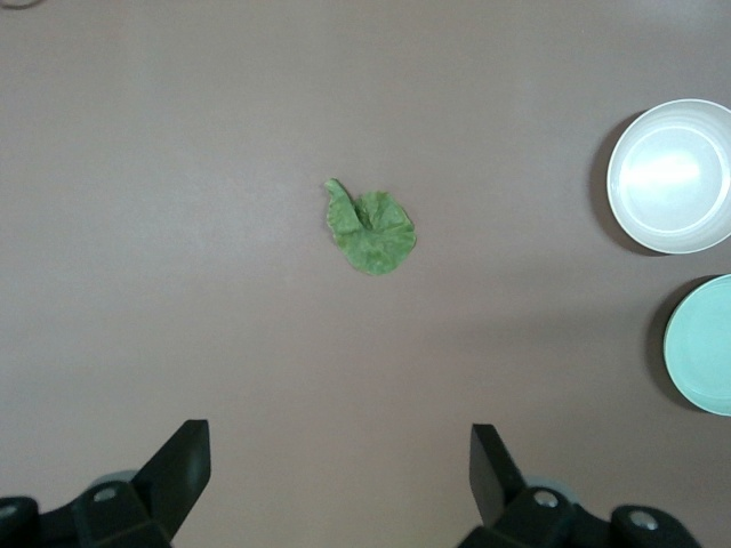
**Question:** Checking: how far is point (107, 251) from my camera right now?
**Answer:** 627mm

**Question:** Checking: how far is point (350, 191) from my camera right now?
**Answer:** 611mm

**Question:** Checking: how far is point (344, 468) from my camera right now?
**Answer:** 652mm

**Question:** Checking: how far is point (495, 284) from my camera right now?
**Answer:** 618mm

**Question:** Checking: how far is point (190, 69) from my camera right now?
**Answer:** 598mm

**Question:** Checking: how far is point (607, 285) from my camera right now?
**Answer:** 614mm

